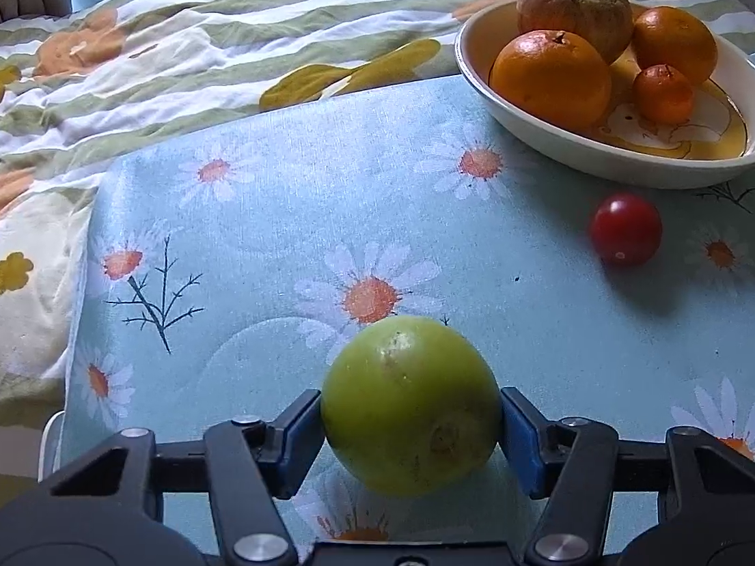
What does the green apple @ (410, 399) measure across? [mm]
46
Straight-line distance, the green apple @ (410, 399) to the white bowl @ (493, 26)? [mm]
263
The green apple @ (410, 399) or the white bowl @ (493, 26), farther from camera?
white bowl
